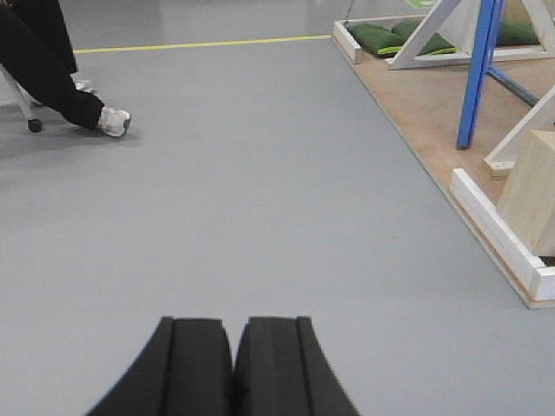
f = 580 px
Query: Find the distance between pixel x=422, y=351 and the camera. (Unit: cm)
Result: 131 centimetres
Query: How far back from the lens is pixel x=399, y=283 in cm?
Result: 151 centimetres
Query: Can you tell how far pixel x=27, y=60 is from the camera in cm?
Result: 205 centimetres
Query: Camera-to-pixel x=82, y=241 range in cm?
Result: 168 centimetres
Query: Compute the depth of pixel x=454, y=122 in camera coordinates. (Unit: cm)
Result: 231 centimetres
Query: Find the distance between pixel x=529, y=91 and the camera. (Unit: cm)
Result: 258 centimetres
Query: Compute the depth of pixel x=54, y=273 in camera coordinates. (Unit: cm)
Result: 155 centimetres
